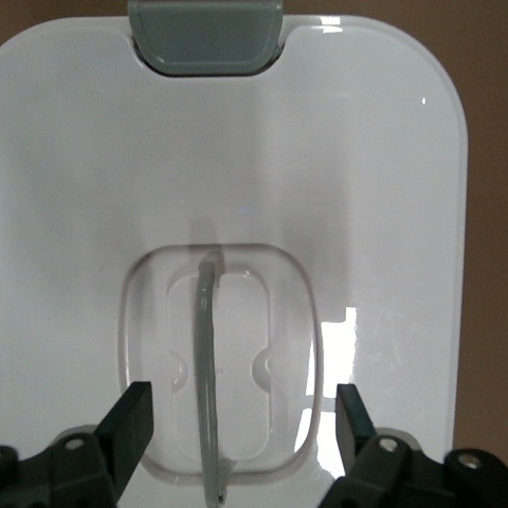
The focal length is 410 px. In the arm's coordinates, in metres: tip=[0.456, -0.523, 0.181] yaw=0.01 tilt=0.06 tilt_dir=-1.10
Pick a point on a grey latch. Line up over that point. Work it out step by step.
Grey latch: at (184, 37)
Where the gripper would land: (246, 372)
Gap right in the image ≈ -0.021 m
Gap up in the image ≈ 0.153 m
Image right, in the arm's axes = (cos(yaw), sin(yaw)) = (cos(0.01), sin(0.01)) = (1.000, 0.010)
Image up, in the arm's axes = (-sin(yaw), cos(yaw)) = (-0.010, 1.000)
Move = gap right × image right + gap up × image up = -0.021 × (1.000, 0.010) + 0.153 × (-0.010, 1.000) = (-0.023, 0.153) m
Goal = tip + move = (0.456, -0.523) + (-0.023, 0.153) = (0.433, -0.370) m
Distance to move = √((-0.023)² + 0.153²) = 0.155 m
Already lined up (within 0.02 m)? 0.155 ≥ 0.02, so no
